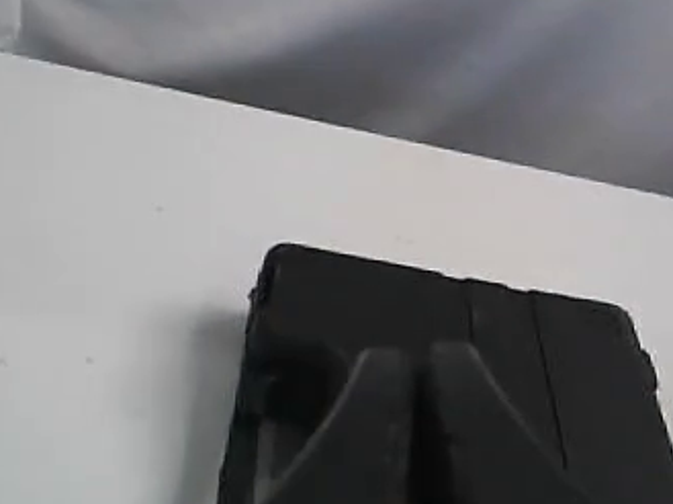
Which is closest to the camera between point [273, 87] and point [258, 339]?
It's point [258, 339].

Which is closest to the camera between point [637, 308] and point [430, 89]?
It's point [637, 308].

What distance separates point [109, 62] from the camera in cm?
Point [109, 62] sits about 99.0 centimetres away.

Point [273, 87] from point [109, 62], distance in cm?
I get 16.1 centimetres.

